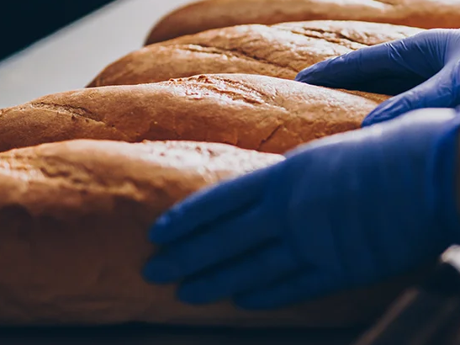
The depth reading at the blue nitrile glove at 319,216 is 31.1 inches.
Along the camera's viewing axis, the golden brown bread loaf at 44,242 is 33.8 inches out.
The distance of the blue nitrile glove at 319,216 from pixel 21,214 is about 7.2 inches.
